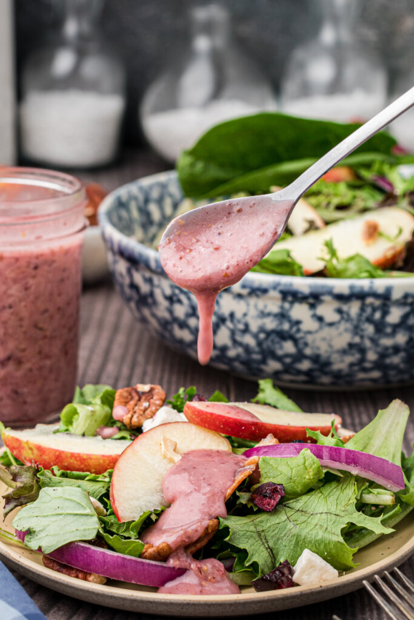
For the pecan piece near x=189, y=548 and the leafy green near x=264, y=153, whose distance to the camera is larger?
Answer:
The leafy green is further away.
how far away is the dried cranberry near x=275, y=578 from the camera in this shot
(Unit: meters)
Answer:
The camera is 0.405m from the dried cranberry near x=275, y=578.
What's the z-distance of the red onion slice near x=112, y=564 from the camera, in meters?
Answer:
It's about 0.408m away.
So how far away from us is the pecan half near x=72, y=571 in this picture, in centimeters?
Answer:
Around 41.9cm.
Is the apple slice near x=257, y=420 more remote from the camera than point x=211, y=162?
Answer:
No
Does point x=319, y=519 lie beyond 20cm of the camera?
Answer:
Yes
